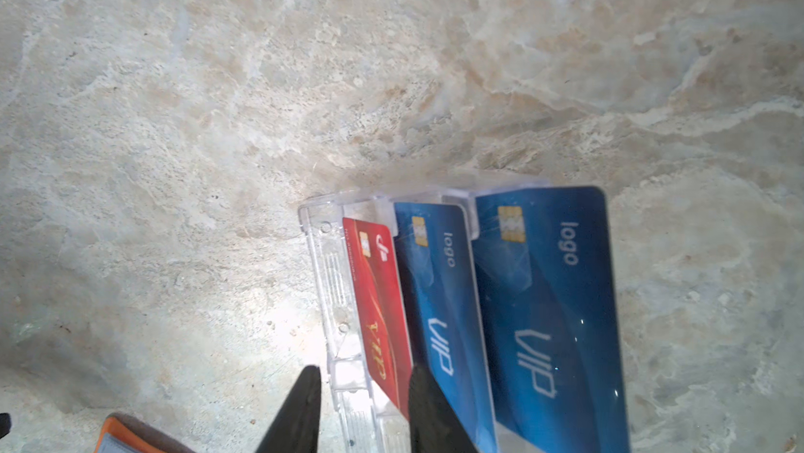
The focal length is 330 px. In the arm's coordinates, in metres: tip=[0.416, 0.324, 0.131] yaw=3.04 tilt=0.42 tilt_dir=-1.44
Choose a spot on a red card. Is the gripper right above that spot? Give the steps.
Red card: pixel (377, 287)
Spot straight below the gripper: (369, 300)
Error right in the image ≈ 0.004 m
Error up in the image ≈ 0.007 m
Image right, in the arm's axes = (cos(yaw), sin(yaw)) = (cos(3.04), sin(3.04)) = (-0.995, 0.101)
Image up, in the arm's axes = (-sin(yaw), cos(yaw)) = (-0.101, -0.995)
Move = error right × image right + error up × image up = 0.004 × (-0.995, 0.101) + 0.007 × (-0.101, -0.995) = (-0.005, -0.007) m
Target = tip + move = (0.416, 0.324) + (-0.005, -0.007) = (0.411, 0.317) m
Length of the move = √((-0.005)² + (-0.007)²) = 0.009 m
Lined up (within 0.02 m)? 0.009 < 0.02, so yes
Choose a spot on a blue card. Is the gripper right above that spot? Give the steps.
Blue card: pixel (541, 249)
Spot straight below the gripper: (369, 300)
Error right in the image ≈ 0.056 m
Error up in the image ≈ 0.035 m
Image right, in the arm's axes = (cos(yaw), sin(yaw)) = (cos(3.04), sin(3.04)) = (-0.995, 0.101)
Image up, in the arm's axes = (-sin(yaw), cos(yaw)) = (-0.101, -0.995)
Move = error right × image right + error up × image up = 0.056 × (-0.995, 0.101) + 0.035 × (-0.101, -0.995) = (-0.059, -0.029) m
Target = tip + move = (0.416, 0.324) + (-0.059, -0.029) = (0.357, 0.295) m
Length of the move = √((-0.059)² + (-0.029)²) = 0.066 m
Lined up (within 0.02 m)? 0.066 ≥ 0.02, so no
